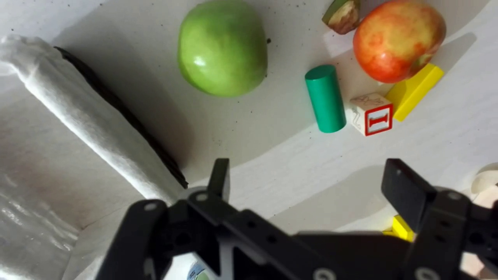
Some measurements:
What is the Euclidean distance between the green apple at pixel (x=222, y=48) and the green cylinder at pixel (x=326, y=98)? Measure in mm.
117
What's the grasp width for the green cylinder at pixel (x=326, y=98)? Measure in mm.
28
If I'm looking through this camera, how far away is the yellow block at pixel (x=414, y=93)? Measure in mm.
279
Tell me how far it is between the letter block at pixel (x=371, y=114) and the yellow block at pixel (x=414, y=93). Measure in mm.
46
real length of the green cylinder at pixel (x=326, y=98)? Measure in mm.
66
